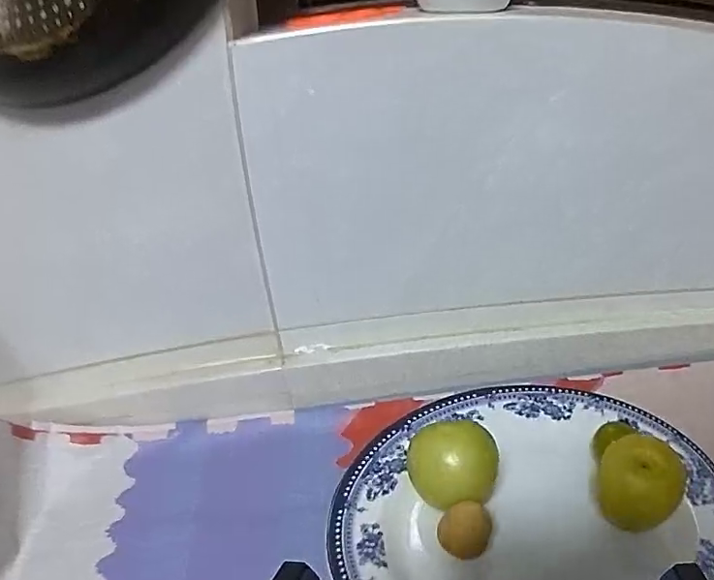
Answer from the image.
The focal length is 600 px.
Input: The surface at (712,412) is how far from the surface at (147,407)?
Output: 38.6 cm
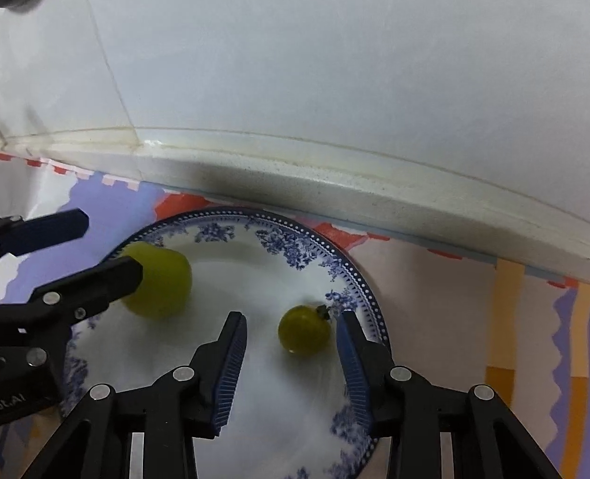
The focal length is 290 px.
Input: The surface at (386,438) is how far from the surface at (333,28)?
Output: 21.3 cm
